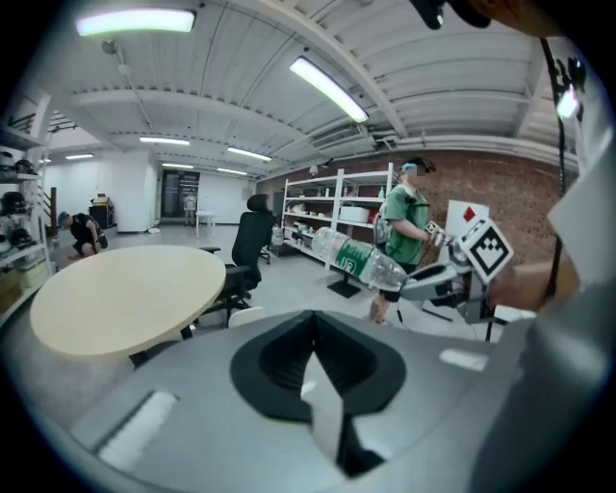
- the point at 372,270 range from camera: 0.24m
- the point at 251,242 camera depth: 1.20m
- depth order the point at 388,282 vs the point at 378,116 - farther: the point at 378,116
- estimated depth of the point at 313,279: 2.24m
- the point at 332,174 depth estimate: 3.36m
